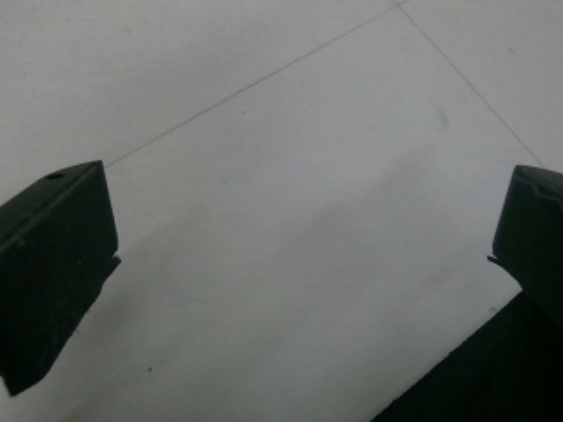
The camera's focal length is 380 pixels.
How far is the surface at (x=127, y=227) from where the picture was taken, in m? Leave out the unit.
0.116
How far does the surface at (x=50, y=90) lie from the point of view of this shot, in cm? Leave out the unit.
12.7
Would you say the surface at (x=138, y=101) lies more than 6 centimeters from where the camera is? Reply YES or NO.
YES
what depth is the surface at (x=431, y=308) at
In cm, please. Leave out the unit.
11.8
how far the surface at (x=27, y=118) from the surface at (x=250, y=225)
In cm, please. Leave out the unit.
8.1
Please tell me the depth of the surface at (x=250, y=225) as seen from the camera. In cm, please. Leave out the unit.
12.0
